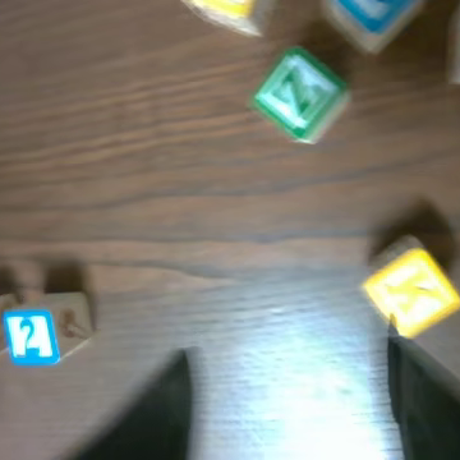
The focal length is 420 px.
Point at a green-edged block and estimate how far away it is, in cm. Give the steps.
Position in the image: (300, 97)
Edges: (278, 126), (325, 67)
Size in the image = √((325 − 278)² + (126 − 67)²) = 75 px
Actual size ≈ 3.1 cm
Distance from the camera = focal length × actual size / size in the image = 420 × 3.1 / 75 = 17.4 cm
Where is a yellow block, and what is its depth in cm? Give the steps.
Position in the image: (410, 291)
Edges: (391, 261), (433, 324)
Size in the image = √((433 − 391)² + (324 − 261)²) = 76 px
Actual size ≈ 3.3 cm
Distance from the camera = focal length × actual size / size in the image = 420 × 3.3 / 76 = 18.2 cm
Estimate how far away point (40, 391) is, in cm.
26.0
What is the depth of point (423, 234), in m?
0.20
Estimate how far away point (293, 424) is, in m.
0.23
